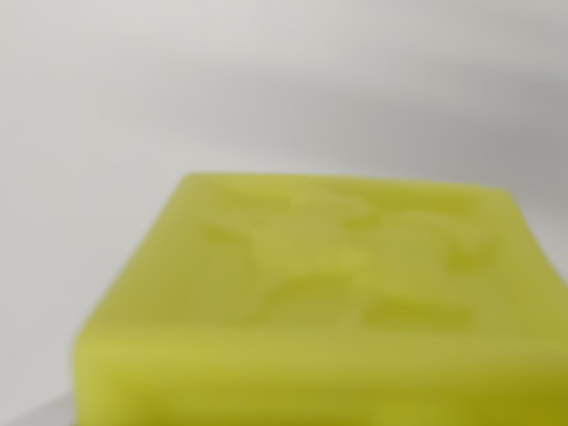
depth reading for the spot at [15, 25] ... 34.7 centimetres.
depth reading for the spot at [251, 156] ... 35.5 centimetres.
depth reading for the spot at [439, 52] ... 32.4 centimetres.
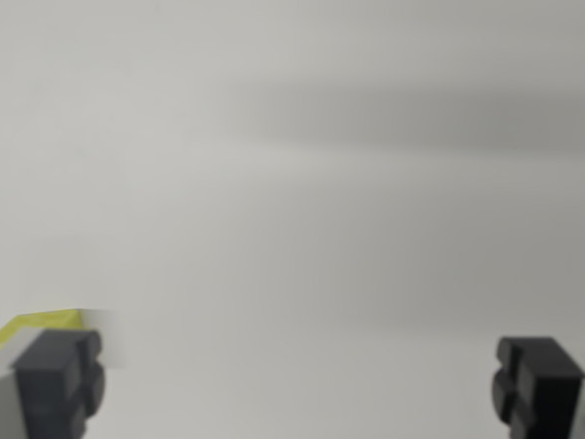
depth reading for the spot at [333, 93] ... 37.2 centimetres.
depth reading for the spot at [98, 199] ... 39.7 centimetres.
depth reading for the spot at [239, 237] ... 40.2 centimetres.
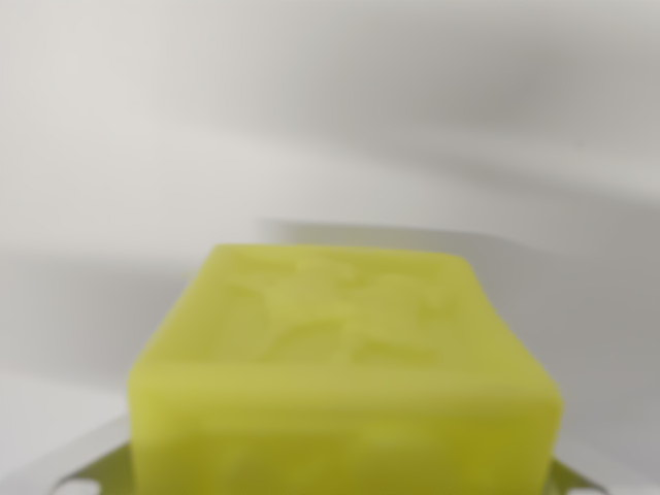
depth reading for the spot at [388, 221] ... 13.2 centimetres.
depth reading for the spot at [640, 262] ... 13.3 centimetres.
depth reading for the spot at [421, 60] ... 12.0 centimetres.
